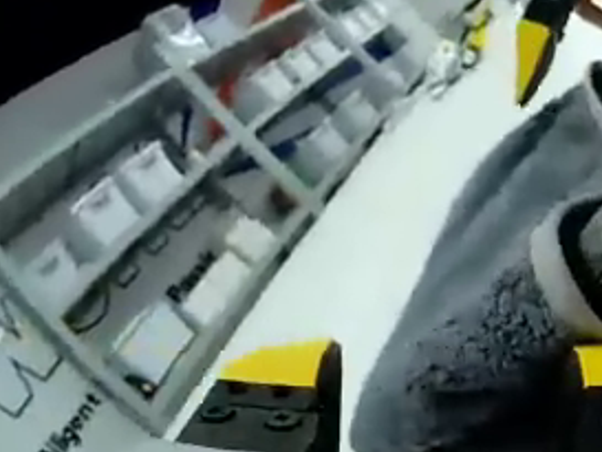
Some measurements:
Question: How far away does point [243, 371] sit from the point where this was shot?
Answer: 12cm.

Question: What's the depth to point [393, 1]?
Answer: 479cm.

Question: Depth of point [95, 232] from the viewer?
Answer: 203cm.

